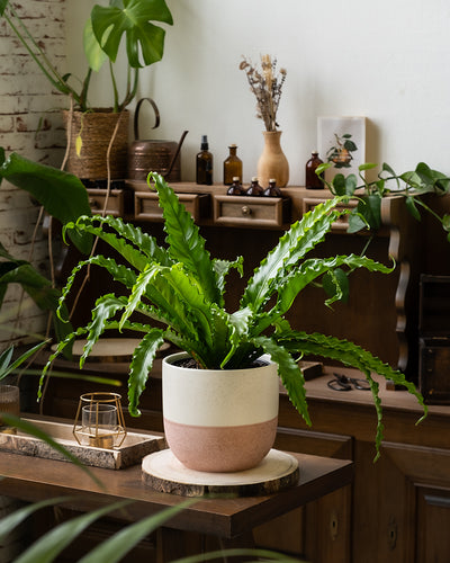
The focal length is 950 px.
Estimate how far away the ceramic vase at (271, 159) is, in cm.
342.2
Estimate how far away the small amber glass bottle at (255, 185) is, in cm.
336.3
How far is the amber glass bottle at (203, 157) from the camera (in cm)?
355.9
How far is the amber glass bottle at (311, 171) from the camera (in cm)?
336.9
